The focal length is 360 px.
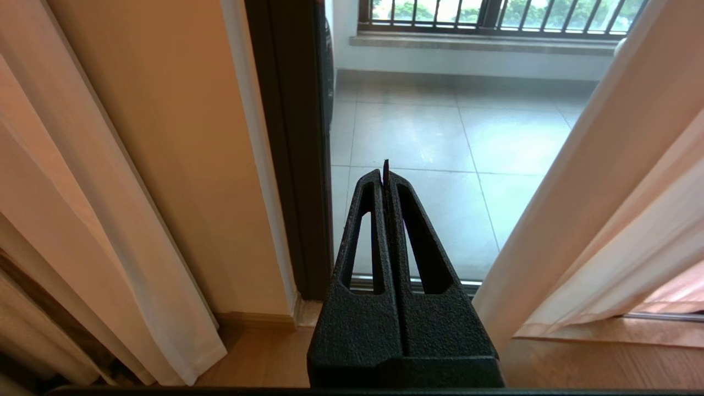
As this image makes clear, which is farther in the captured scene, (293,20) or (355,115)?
(355,115)

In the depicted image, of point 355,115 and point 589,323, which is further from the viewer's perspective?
point 355,115

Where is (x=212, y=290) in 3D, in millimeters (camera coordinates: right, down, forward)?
(-399, 247, 1028)

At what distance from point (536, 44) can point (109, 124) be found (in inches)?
92.88

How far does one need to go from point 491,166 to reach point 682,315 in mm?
842

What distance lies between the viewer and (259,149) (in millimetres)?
670

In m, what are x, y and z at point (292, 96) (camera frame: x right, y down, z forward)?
(-0.105, -0.194, 0.641)

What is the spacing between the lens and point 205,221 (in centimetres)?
79.2

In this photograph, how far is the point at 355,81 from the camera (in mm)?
2085

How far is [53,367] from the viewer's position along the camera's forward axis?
0.94 meters

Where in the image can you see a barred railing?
[494, 11]

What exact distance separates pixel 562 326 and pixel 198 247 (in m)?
1.12

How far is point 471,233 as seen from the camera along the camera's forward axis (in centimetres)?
137.4

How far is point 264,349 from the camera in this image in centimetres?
111.9

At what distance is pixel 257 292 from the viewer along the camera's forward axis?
3.393ft

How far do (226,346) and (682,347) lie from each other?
143.1 centimetres

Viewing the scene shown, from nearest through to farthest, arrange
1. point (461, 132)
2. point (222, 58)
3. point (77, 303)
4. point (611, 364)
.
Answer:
point (222, 58), point (77, 303), point (611, 364), point (461, 132)

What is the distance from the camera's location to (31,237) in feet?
1.87
